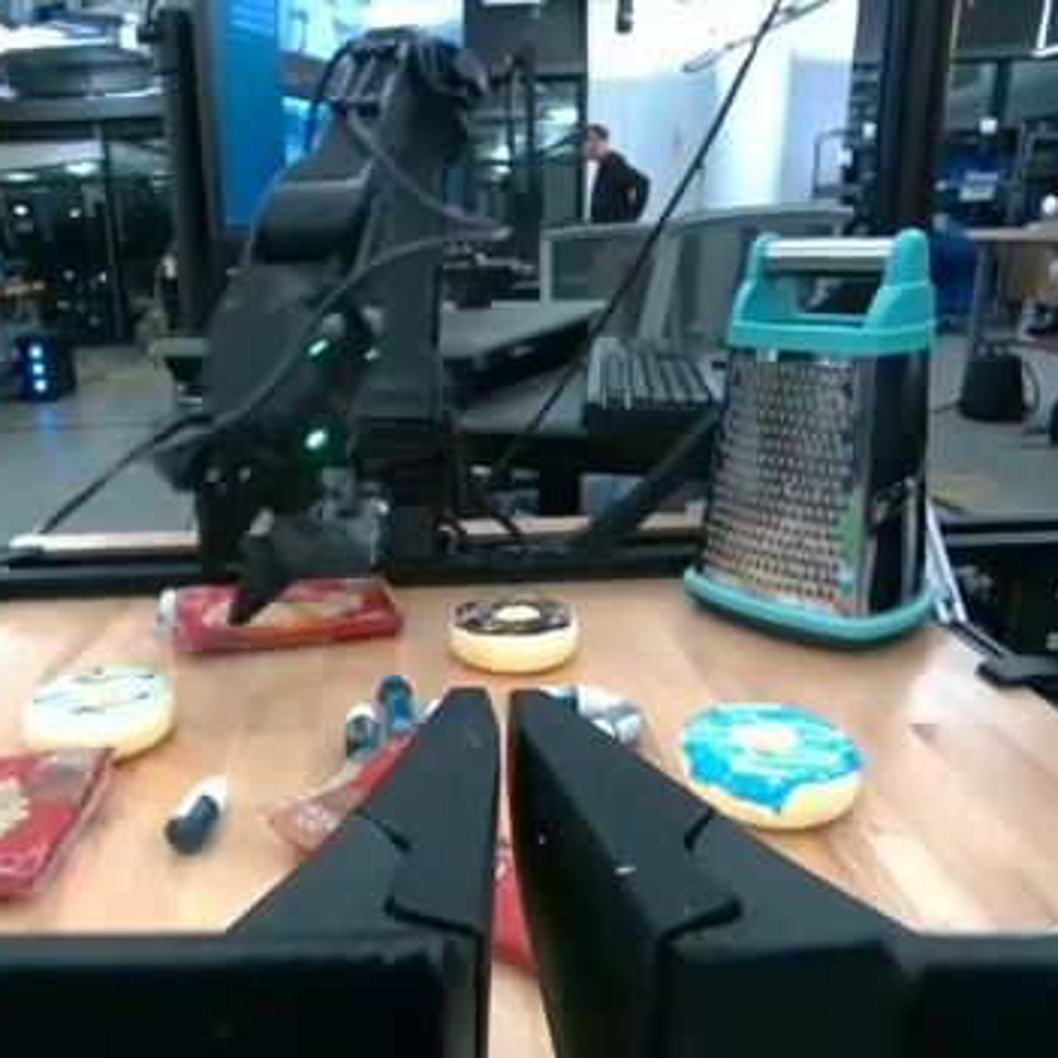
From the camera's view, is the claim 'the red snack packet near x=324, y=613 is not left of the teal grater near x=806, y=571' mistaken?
Yes.
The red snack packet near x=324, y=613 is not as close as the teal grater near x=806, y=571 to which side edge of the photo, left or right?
Right.
